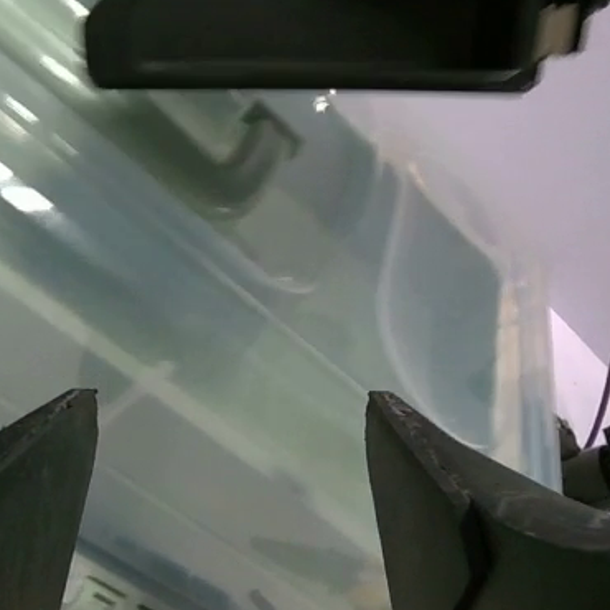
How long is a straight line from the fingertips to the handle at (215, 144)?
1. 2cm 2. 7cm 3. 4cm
2
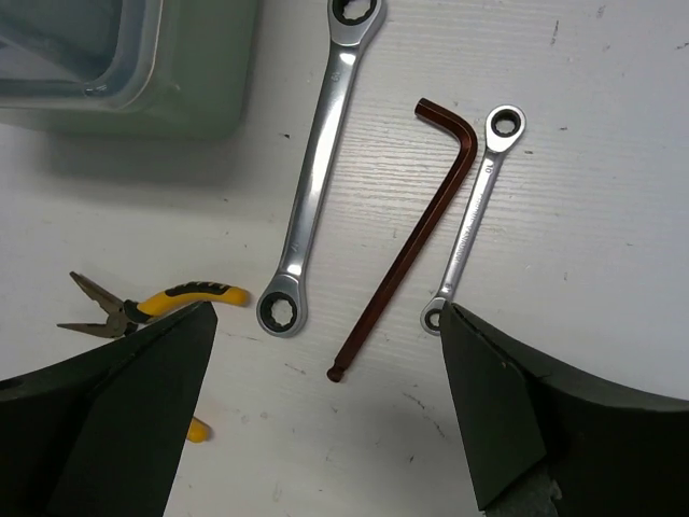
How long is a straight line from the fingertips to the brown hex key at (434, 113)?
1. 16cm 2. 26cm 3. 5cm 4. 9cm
1
